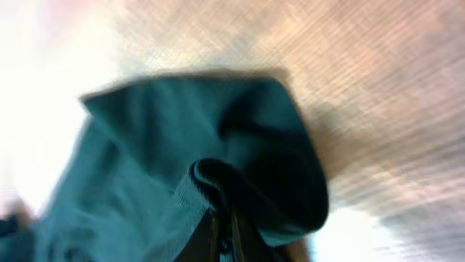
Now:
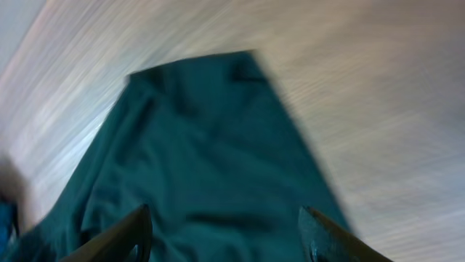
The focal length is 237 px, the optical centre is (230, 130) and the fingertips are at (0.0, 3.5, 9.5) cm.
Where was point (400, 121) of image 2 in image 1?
out of view
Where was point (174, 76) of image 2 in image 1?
[145, 106]
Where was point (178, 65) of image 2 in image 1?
[153, 87]
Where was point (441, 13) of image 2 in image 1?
out of view
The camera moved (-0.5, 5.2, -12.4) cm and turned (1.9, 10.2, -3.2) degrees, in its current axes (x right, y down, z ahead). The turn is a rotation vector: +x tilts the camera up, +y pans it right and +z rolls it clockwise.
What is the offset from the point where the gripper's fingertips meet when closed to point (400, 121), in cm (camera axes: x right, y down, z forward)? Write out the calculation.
Same point in image 1: out of view, so can't triangulate
Depth by eye ≈ 18.5 cm
Right of the camera ≈ 13.5 cm
Down from the camera ≈ -0.7 cm
Offset = (right, down, depth) - fingertips = (13.5, -0.7, 18.5) - (0.0, 3.5, 9.5) = (13.5, -4.2, 9.0) cm
Between the fingers? no
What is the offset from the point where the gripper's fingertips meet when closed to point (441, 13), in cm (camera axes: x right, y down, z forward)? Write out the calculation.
Same point in image 1: out of view, so can't triangulate
Depth by eye ≈ 17.0 cm
Right of the camera ≈ 15.3 cm
Down from the camera ≈ -8.5 cm
Offset = (right, down, depth) - fingertips = (15.3, -8.5, 17.0) - (0.0, 3.5, 9.5) = (15.3, -12.0, 7.5) cm
Between the fingers? no
